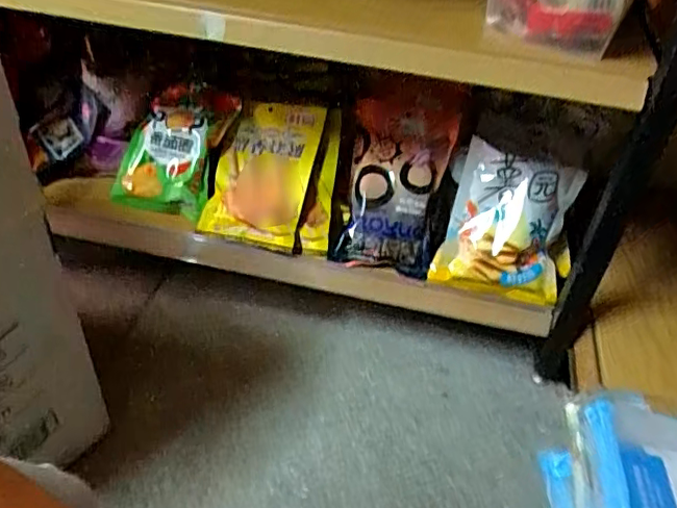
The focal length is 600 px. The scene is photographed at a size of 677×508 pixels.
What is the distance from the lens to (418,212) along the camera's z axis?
0.85 m

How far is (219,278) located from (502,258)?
1.339 feet

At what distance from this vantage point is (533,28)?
0.66 meters

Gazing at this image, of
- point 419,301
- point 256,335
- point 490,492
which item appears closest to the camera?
point 490,492

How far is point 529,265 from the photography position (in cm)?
80.7

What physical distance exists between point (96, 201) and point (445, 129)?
51.0 centimetres

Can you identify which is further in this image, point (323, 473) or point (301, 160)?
point (301, 160)

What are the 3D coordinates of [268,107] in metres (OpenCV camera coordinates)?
(-0.106, -0.220, 0.895)

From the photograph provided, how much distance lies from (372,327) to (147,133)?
44.6cm

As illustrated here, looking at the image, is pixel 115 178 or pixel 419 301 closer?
pixel 419 301

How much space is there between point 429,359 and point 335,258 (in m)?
0.21

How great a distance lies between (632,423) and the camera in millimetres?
527

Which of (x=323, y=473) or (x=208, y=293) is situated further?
(x=208, y=293)

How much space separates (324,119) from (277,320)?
315 mm

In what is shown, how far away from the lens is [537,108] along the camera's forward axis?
0.84 metres

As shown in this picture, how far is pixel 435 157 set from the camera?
86.3 cm

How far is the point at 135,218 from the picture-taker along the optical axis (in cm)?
86.8

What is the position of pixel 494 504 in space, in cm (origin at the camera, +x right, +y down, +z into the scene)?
(18.9, 30.4, 72.3)

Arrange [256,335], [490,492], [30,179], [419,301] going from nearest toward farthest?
[30,179] < [490,492] < [419,301] < [256,335]

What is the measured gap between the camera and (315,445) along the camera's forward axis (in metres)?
0.77

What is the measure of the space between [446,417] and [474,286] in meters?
0.18

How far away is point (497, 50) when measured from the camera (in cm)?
70.0

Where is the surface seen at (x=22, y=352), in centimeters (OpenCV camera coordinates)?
(-29.8, 9.3, 56.2)
